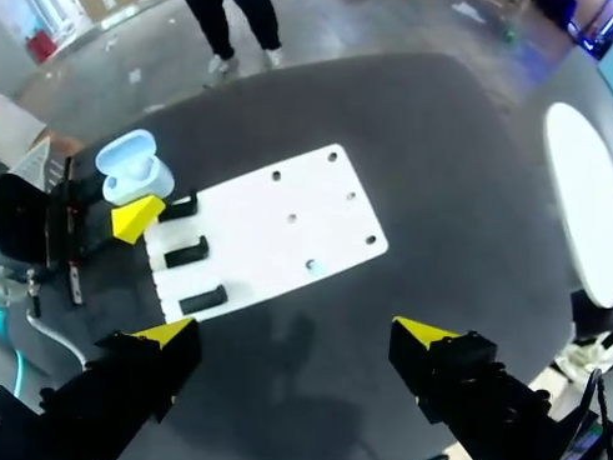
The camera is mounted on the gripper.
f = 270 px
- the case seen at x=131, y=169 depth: 15.1 cm
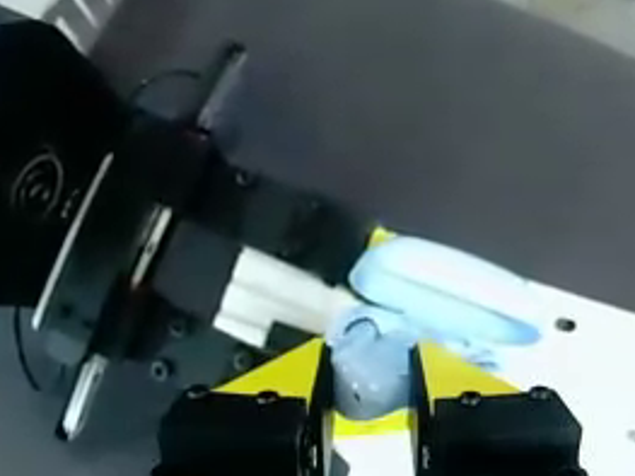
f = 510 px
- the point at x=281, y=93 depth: 31.4 cm
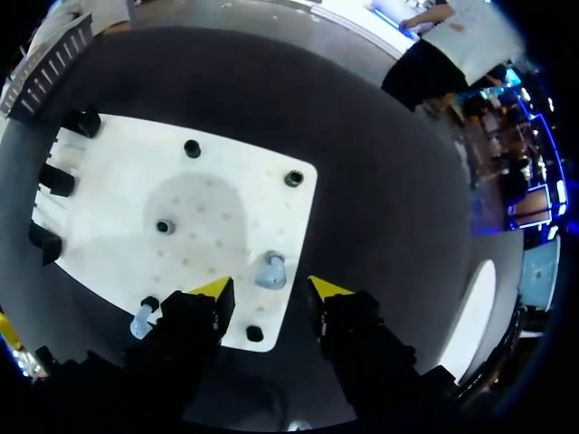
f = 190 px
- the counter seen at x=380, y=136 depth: 18.1 cm
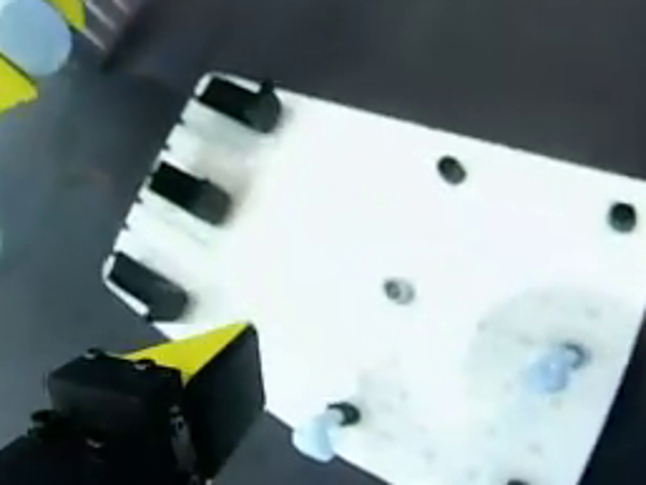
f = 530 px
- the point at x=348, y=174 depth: 26.6 cm
